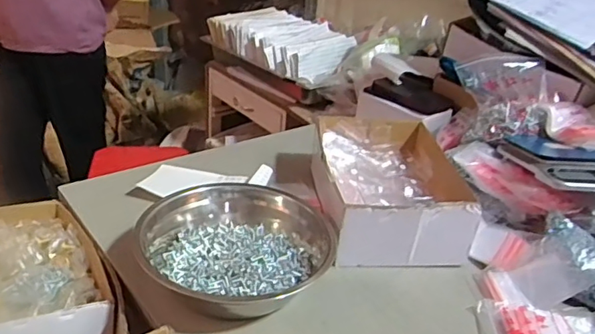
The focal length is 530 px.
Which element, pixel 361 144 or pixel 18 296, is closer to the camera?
pixel 18 296

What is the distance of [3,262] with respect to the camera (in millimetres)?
713

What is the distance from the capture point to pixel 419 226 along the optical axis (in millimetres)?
716

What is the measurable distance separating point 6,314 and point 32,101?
1.28m

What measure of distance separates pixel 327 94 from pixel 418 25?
0.931 ft

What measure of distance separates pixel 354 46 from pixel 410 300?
3.237 feet

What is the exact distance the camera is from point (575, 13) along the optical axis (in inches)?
39.56

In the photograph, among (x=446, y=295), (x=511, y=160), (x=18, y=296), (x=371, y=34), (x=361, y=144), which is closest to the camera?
(x=18, y=296)

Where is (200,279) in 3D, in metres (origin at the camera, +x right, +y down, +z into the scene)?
(-0.123, 0.144, 0.660)

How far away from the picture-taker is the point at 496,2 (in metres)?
0.99

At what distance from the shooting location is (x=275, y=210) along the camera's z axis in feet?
2.41

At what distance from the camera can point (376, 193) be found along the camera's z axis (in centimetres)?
82.9

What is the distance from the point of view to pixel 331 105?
1.39 metres

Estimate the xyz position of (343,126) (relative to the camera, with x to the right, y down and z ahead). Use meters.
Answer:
(0.078, -0.067, 0.941)

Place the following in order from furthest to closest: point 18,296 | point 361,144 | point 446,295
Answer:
point 361,144, point 446,295, point 18,296

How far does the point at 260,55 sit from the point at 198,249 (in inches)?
35.59

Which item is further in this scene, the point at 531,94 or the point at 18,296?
the point at 531,94

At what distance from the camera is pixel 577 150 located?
0.83 meters

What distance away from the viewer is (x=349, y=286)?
706 mm

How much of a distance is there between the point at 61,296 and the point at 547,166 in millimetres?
699

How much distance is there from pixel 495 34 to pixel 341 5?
719 millimetres

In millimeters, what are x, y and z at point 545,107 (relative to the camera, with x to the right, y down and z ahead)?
(405, -93, 902)

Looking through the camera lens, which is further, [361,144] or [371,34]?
[371,34]
